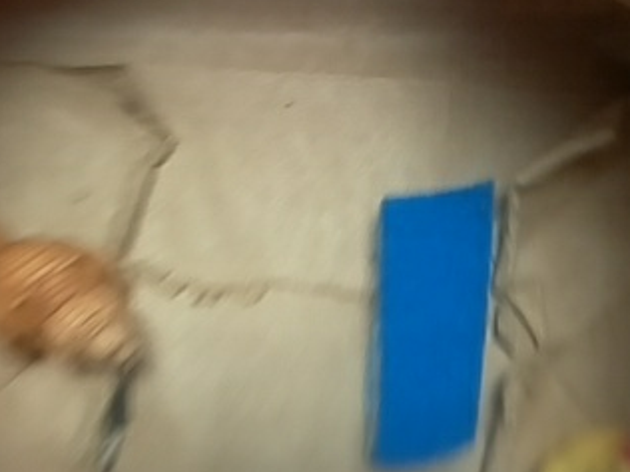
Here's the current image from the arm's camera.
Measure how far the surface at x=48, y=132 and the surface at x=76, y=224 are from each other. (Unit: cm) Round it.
Close to 3 centimeters.
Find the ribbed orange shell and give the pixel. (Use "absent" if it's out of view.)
x=54, y=301
